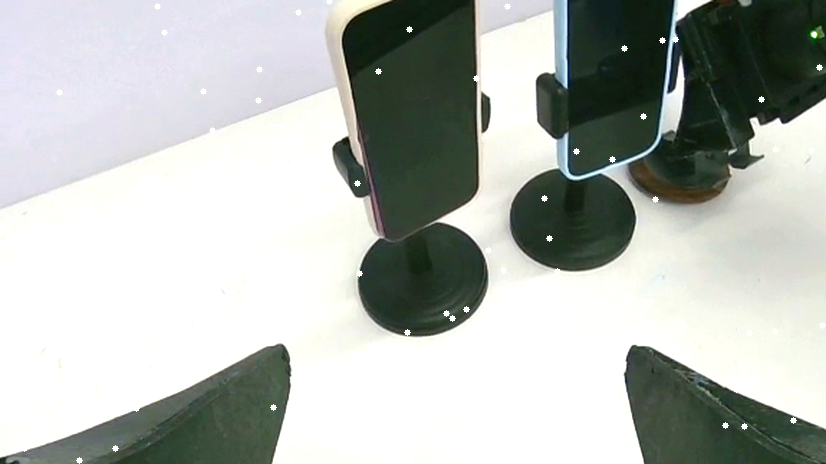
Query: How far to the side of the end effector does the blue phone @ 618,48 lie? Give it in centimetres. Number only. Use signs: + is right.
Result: 9.2
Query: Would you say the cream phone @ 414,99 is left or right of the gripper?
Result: left
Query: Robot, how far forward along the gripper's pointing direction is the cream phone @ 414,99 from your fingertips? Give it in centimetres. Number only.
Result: 16.9
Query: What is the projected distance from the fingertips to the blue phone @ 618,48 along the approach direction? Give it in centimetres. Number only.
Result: 23.5
